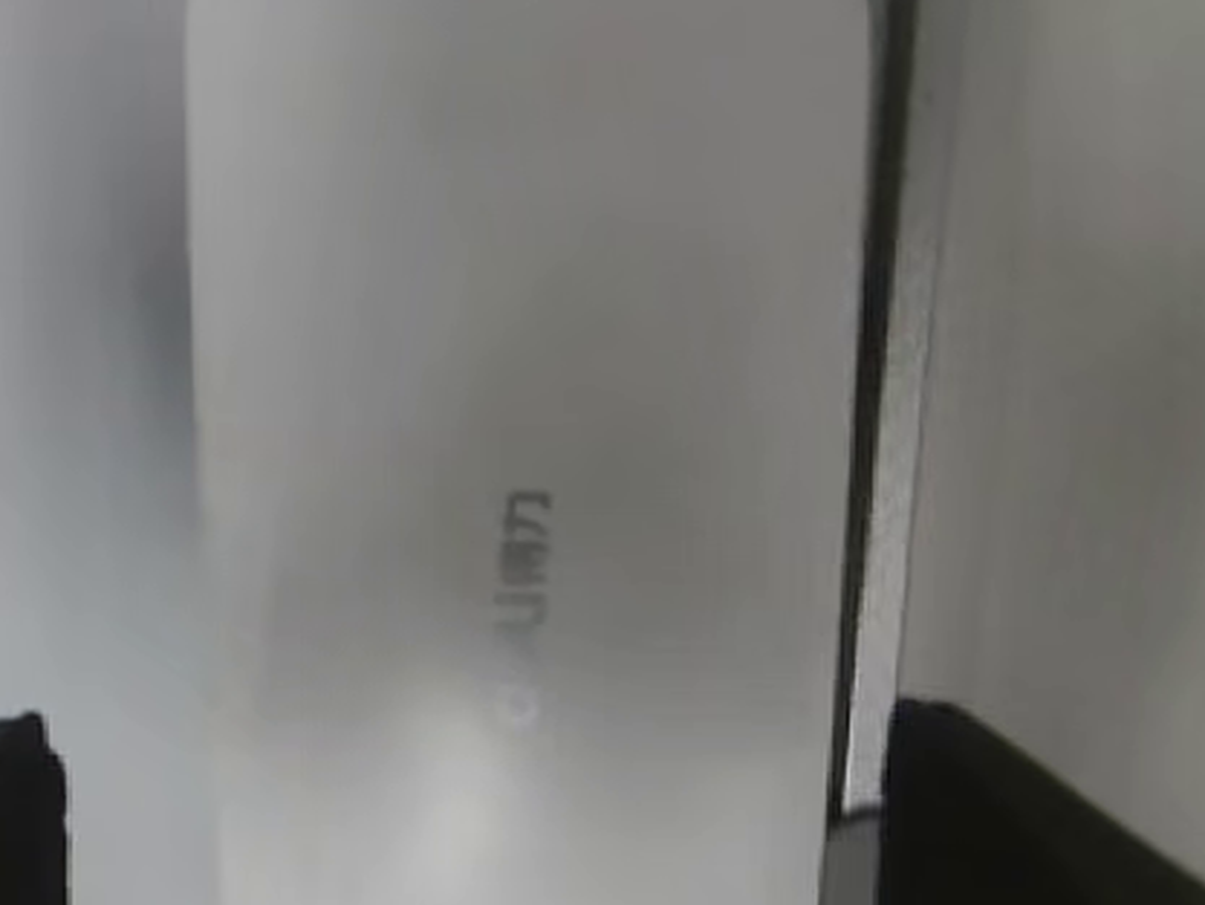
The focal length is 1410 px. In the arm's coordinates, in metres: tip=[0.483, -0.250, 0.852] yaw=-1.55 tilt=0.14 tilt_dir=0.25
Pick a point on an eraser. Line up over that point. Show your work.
Eraser: pixel (521, 536)
Going straight down, the gripper lands at: (470, 677)
Offset right in the image ≈ 0.005 m
Offset up in the image ≈ 0.016 m
Image right, in the arm's axes = (cos(yaw), sin(yaw)) = (cos(-1.55), sin(-1.55)) = (0.021, -1.000)
Image up, in the arm's axes = (-sin(yaw), cos(yaw)) = (1.000, 0.021)
Move = offset right × image right + offset up × image up = 0.005 × (0.021, -1.000) + 0.016 × (1.000, 0.021) = (0.016, -0.005) m
New position = tip + move = (0.483, -0.250) + (0.016, -0.005) = (0.499, -0.255) m
Distance to move = √(0.016² + (-0.005)²) = 0.017 m
Lined up before moving (within 0.02 m)? 0.017 < 0.02, so yes
